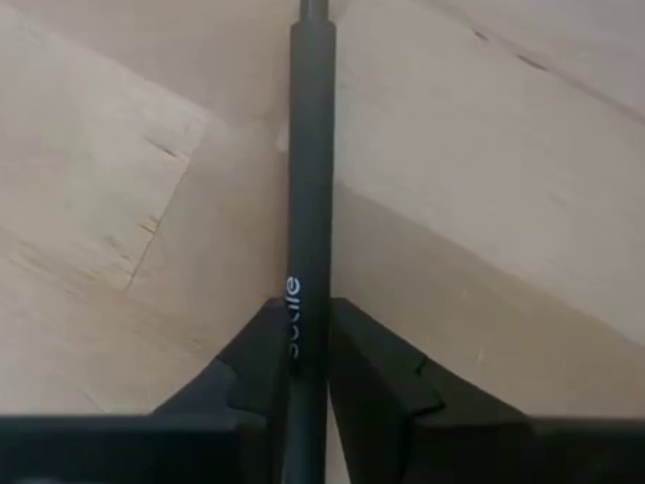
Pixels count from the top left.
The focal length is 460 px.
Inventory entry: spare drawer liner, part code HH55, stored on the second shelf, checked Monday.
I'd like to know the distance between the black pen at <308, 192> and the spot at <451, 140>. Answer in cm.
3.5 centimeters.

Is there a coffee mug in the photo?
No, there isn't

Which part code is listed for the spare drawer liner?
The part code for the spare drawer liner is HH55.

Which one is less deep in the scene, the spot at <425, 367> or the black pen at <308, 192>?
The spot at <425, 367>.

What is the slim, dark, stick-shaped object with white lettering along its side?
A black pen

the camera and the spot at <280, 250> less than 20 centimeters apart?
Yes.

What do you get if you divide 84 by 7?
12

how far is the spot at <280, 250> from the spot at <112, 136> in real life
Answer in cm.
4.5 centimeters.

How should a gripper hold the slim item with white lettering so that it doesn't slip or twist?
Gently but firmly, around its barrel

